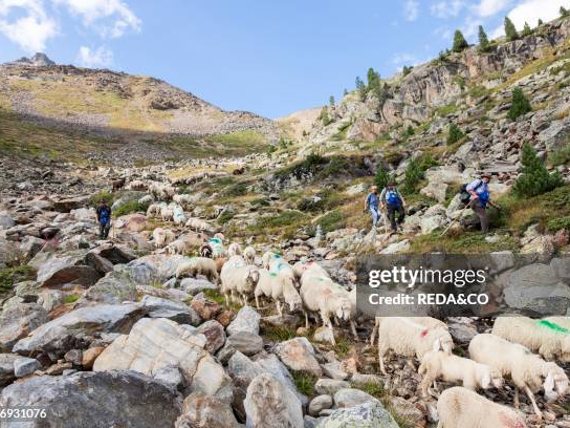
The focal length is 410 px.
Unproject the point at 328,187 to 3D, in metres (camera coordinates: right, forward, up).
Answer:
(3.55, 33.34, 2.17)

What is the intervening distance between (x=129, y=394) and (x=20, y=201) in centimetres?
2972

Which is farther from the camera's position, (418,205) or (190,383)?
(418,205)

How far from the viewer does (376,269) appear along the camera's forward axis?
46.2 feet

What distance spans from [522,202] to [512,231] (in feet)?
5.49

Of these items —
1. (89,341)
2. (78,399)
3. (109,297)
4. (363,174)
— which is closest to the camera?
(78,399)

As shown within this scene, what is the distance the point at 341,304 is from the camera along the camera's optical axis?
894 cm

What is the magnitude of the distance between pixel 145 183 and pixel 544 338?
137 ft

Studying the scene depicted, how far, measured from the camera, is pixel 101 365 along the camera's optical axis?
18.8 feet

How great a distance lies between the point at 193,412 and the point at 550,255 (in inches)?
410

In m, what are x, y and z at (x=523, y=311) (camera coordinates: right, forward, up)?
(6.01, 10.17, -2.44)

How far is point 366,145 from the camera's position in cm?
6460

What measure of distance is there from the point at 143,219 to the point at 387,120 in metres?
57.5

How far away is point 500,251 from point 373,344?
18.4 feet

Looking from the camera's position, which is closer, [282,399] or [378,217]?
[282,399]

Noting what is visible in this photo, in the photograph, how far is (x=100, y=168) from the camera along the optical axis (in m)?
70.7

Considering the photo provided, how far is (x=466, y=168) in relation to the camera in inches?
843

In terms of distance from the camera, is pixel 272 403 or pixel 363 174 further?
pixel 363 174

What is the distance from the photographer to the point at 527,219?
12.6 m

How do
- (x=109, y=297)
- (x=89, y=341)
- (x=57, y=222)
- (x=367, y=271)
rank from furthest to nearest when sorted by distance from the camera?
(x=57, y=222) > (x=367, y=271) > (x=109, y=297) > (x=89, y=341)

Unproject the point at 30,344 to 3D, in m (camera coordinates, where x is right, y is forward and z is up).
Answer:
(-3.77, 6.24, -1.94)

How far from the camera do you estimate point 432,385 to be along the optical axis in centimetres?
714

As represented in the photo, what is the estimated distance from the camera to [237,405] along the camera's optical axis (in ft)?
17.1
